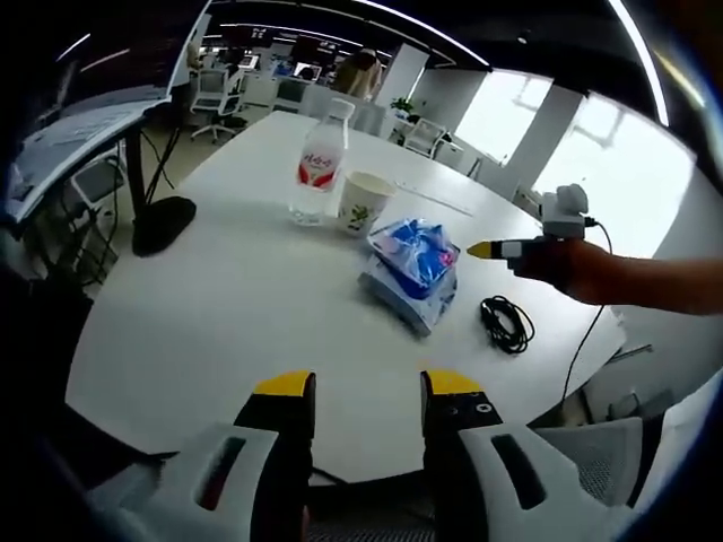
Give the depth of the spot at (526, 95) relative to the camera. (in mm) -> 2352 mm
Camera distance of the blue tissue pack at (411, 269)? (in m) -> 0.292 m
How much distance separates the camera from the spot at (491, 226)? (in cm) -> 69.7 cm
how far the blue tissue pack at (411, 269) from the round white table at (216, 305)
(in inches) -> 8.8 in
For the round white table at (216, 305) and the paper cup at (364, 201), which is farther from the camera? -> the paper cup
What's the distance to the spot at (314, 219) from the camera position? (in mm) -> 322 mm
